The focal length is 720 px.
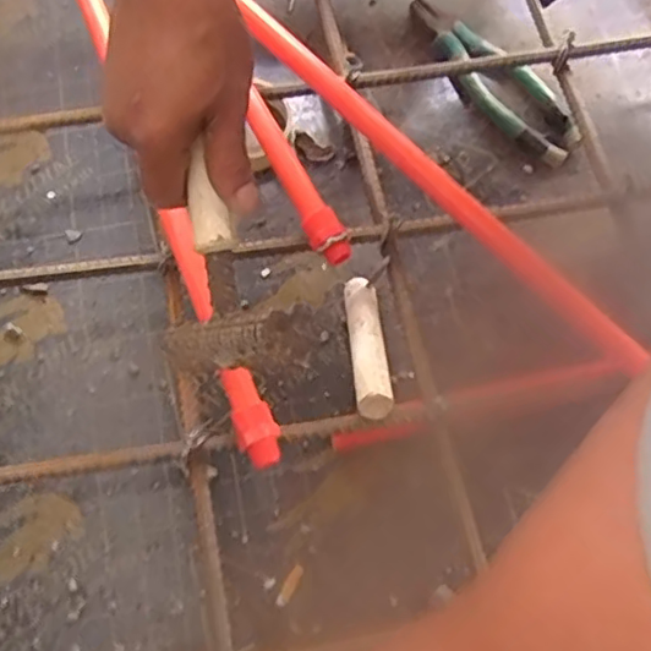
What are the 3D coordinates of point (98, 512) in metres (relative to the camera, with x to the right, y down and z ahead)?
(-0.176, 0.145, 0.552)

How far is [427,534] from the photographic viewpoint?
0.560 metres

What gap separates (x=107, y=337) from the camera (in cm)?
59.6

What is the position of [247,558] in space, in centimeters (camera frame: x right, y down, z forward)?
(-5.9, 17.6, 54.8)

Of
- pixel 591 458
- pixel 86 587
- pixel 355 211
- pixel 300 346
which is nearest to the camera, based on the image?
pixel 591 458

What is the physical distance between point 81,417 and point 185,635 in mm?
183

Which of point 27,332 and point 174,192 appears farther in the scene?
point 27,332

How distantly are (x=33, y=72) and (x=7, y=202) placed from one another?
0.463 ft

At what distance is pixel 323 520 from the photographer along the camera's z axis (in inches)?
21.97

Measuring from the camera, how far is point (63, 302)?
59.8 cm

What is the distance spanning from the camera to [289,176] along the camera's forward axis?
1.780 ft

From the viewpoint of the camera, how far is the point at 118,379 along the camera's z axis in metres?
0.585

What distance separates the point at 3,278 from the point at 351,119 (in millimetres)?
319

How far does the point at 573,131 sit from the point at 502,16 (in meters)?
0.156

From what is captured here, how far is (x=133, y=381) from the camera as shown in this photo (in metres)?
0.586

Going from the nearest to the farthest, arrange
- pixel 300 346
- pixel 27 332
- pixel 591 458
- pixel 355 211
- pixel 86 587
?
pixel 591 458
pixel 300 346
pixel 86 587
pixel 27 332
pixel 355 211

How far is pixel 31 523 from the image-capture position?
54.5 cm

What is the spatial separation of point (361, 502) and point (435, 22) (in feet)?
1.543

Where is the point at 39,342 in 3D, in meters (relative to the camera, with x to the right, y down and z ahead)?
(-0.239, 0.014, 0.589)

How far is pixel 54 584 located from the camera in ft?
1.746

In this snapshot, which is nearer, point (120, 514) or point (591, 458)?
point (591, 458)

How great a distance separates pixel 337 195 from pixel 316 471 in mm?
248

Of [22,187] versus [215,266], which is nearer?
[215,266]
